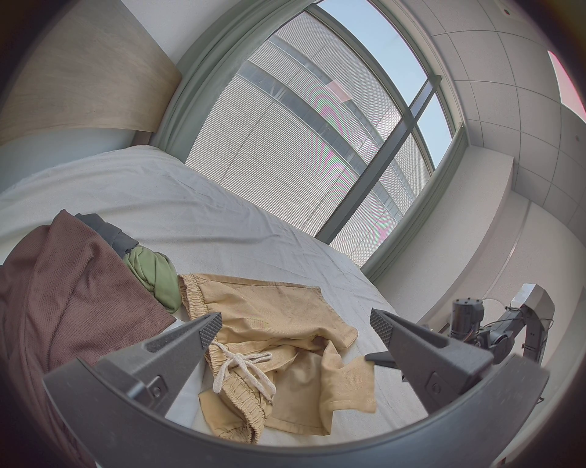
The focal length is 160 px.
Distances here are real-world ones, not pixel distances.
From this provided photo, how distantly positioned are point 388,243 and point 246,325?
1.921 metres

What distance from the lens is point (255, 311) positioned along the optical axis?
263 millimetres

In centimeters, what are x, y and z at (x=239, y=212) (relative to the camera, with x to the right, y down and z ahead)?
(-27.1, -11.0, 77.8)

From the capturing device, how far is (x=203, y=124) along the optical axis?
772 mm

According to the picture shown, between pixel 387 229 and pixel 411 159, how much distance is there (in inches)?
35.47

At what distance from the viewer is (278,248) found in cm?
70.1

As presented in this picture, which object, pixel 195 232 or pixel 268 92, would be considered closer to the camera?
pixel 195 232

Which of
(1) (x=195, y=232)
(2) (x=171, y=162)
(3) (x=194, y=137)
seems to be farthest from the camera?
(3) (x=194, y=137)

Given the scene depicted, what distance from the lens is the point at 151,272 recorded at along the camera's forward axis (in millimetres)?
193

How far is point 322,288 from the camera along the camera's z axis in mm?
625

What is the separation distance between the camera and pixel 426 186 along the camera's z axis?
1530 millimetres

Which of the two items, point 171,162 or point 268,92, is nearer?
point 171,162

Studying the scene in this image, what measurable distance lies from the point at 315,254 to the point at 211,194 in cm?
68.5

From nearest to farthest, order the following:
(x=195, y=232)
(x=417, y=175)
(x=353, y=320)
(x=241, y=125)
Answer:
(x=195, y=232) → (x=353, y=320) → (x=241, y=125) → (x=417, y=175)

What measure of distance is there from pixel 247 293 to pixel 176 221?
0.285 meters

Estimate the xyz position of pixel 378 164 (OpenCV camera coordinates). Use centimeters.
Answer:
(82.6, -67.5, 133.9)

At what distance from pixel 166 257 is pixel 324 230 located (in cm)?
142.7

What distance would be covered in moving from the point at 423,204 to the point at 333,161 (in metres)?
1.305

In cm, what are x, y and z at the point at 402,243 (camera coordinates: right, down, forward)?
(136.1, 12.1, 172.3)

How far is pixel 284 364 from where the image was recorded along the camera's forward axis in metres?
0.202

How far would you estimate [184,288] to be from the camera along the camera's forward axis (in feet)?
0.783

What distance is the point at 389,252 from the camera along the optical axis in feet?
5.740

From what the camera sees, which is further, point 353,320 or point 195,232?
point 353,320
